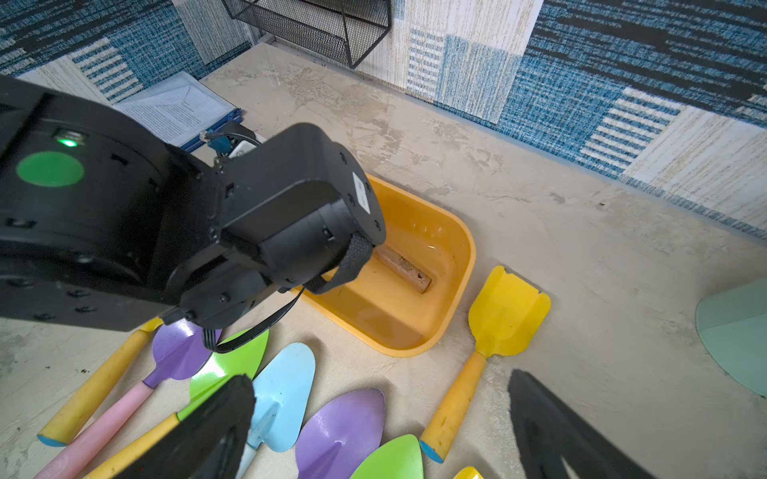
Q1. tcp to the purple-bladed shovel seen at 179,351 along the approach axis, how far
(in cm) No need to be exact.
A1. 16

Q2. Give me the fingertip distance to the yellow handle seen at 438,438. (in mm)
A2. 201

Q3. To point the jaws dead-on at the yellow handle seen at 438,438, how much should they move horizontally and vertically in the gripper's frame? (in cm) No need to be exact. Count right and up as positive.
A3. [5, -18]

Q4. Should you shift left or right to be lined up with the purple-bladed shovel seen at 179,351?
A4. left

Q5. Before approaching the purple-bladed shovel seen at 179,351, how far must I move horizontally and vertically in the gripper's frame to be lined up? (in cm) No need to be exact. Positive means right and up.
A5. [-23, -16]

